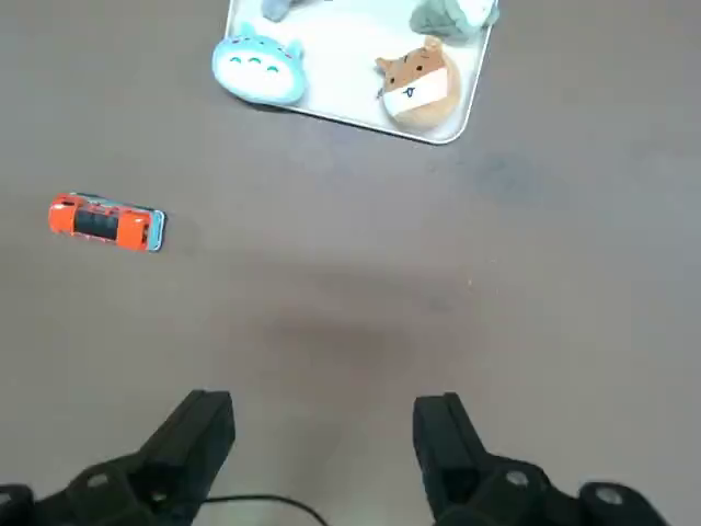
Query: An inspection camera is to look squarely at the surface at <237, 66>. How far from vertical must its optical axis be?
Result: About 19 degrees
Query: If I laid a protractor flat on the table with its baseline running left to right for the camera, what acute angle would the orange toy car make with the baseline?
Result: About 15 degrees
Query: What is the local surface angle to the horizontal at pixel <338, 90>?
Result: About 0 degrees
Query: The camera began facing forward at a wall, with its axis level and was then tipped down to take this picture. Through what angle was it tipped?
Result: About 80 degrees
